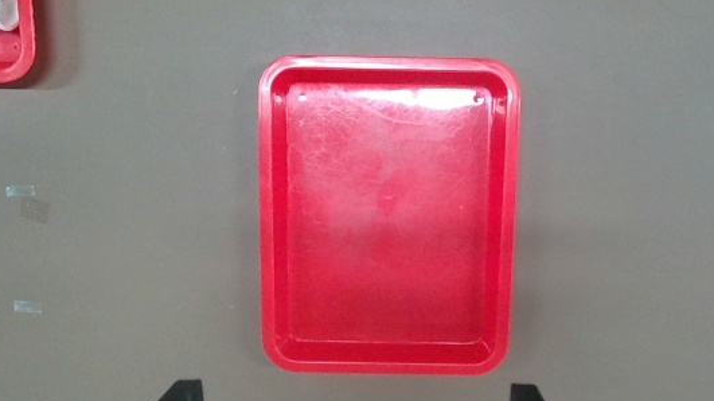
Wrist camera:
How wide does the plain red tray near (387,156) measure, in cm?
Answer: 26.2 cm.
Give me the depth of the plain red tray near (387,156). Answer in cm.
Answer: 55.7 cm.
